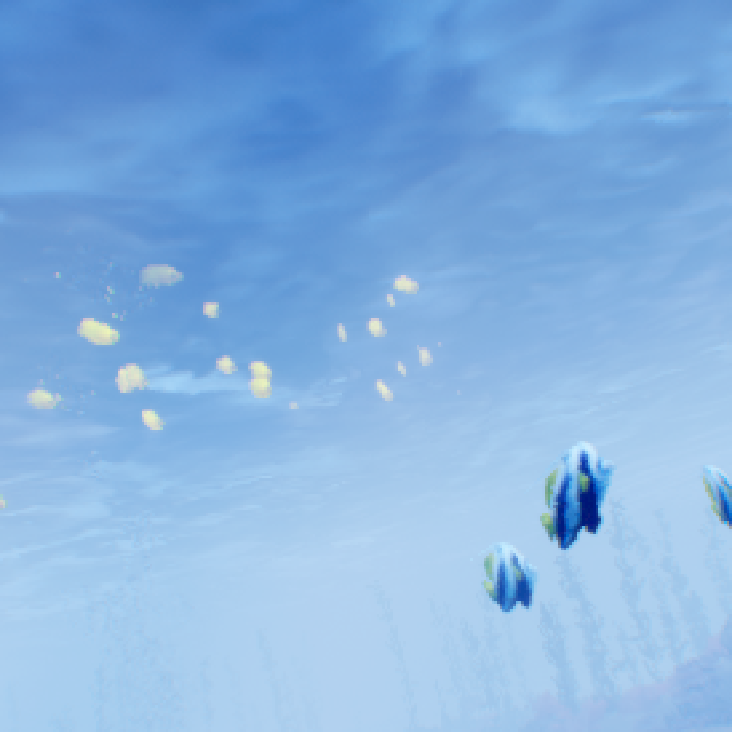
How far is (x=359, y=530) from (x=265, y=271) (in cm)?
3733

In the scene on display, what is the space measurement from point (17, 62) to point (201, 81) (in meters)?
2.27

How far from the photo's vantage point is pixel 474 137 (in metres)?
14.9

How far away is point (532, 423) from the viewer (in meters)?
35.8

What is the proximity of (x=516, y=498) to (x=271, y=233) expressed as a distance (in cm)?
4215

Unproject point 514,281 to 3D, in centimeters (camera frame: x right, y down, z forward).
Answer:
(368, -192, 2104)

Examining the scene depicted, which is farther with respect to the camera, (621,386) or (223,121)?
(621,386)

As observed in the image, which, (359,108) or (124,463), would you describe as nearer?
(359,108)

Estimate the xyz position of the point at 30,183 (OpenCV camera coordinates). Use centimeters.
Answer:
(-493, -261, 1355)

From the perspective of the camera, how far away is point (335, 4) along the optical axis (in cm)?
1147

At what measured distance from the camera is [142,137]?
1312cm

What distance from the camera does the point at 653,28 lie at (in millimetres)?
13194

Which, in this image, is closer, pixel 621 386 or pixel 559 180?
pixel 559 180

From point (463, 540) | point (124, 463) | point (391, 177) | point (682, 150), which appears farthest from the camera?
point (463, 540)

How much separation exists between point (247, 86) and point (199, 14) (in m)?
1.49

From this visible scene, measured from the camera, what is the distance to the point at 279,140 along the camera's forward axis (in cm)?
1384

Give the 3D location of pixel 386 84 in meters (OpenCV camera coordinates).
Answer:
(0.35, -4.01, 13.13)

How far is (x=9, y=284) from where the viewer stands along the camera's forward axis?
53.0ft

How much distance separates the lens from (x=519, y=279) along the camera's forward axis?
20964 millimetres

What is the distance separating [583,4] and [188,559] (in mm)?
42013

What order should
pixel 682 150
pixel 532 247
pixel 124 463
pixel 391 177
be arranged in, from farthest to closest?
pixel 124 463 > pixel 532 247 > pixel 682 150 > pixel 391 177

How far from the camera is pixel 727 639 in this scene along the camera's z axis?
23691mm

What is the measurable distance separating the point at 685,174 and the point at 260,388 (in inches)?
382
